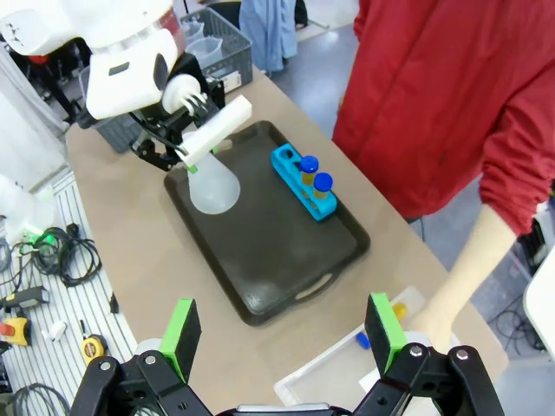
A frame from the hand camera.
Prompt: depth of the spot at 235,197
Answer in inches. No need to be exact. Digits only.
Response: 20

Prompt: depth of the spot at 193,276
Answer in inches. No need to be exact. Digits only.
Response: 24

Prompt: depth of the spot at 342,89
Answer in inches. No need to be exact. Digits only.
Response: 79

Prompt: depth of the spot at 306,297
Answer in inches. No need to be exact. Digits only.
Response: 21

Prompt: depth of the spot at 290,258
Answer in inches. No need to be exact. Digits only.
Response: 24

